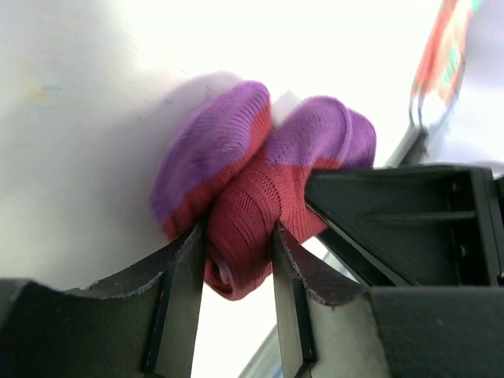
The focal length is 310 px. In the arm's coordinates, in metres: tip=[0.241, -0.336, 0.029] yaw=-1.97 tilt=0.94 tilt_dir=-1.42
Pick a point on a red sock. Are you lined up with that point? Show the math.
Red sock: at (324, 135)
Where the gripper would land, going straight down: (238, 227)
Offset right in the image ≈ 0.036 m
Offset up in the image ≈ 0.042 m
Image right, in the arm's axes = (cos(yaw), sin(yaw)) = (cos(-1.97), sin(-1.97)) = (-0.389, -0.921)
Image up, in the arm's axes = (-sin(yaw), cos(yaw)) = (0.921, -0.389)
Move = offset right × image right + offset up × image up = 0.036 × (-0.389, -0.921) + 0.042 × (0.921, -0.389) = (0.025, -0.049) m
Goal = tip + move = (0.241, -0.336) + (0.025, -0.049) = (0.266, -0.385) m
Distance to move = √(0.025² + (-0.049)²) = 0.055 m
Lined up (within 0.02 m)? 0.055 ≥ 0.02, so no
